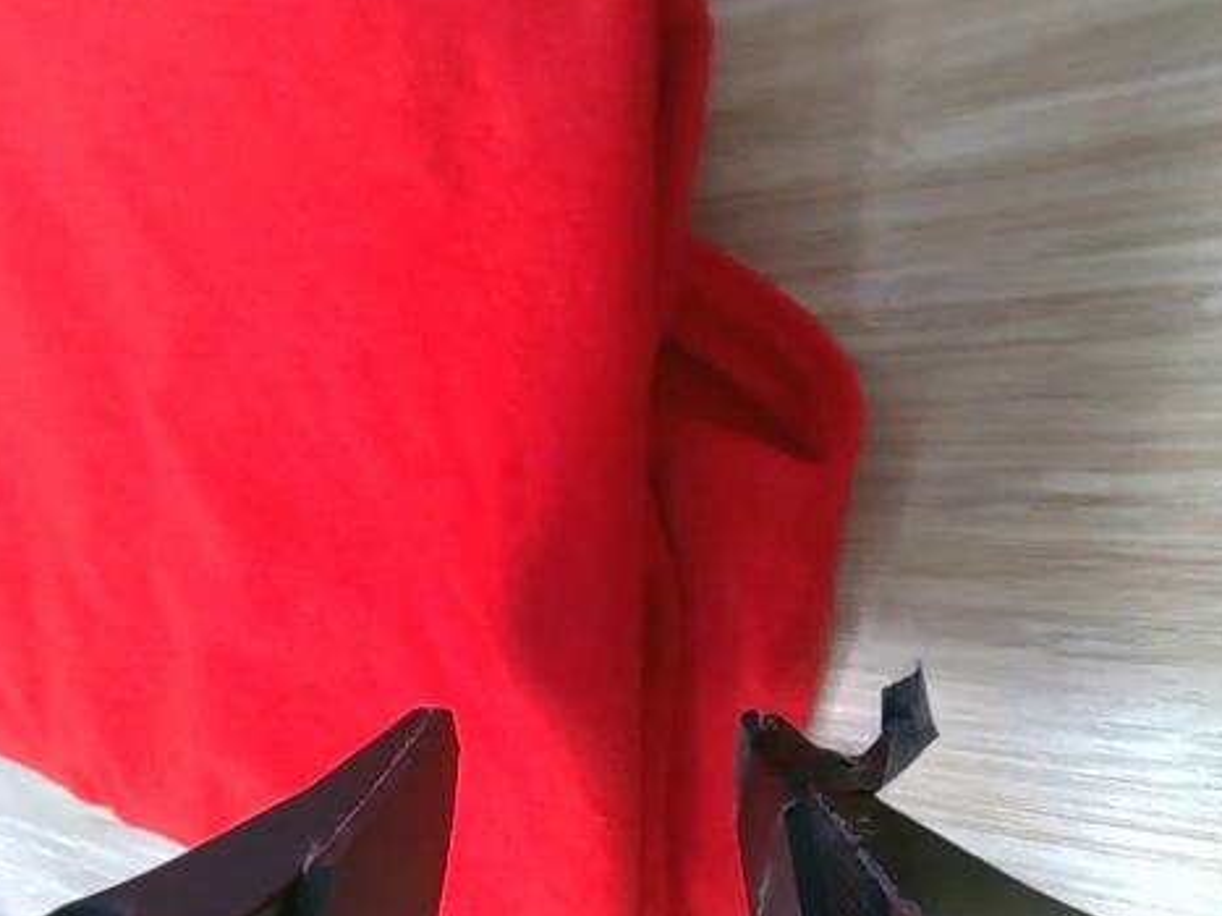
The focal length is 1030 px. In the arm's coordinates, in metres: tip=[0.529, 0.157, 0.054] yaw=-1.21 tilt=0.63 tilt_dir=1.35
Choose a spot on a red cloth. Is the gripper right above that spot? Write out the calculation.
Red cloth: pixel (268, 375)
Going straight down, the gripper lands at: (638, 681)
Gap right in the image ≈ -0.077 m
Gap up in the image ≈ 0.033 m
Image right, in the arm's axes = (cos(yaw), sin(yaw)) = (cos(-1.21), sin(-1.21)) = (0.353, -0.936)
Image up, in the arm's axes = (-sin(yaw), cos(yaw)) = (0.936, 0.353)
Move = gap right * image right + gap up * image up = -0.077 * (0.353, -0.936) + 0.033 * (0.936, 0.353) = (0.004, 0.084) m
New position = tip + move = (0.529, 0.157) + (0.004, 0.084) = (0.533, 0.241) m
Distance to move = sqrt(0.004^2 + 0.084^2) = 0.084 m
Lined up (within 0.02 m)? 0.084 >= 0.02, so no
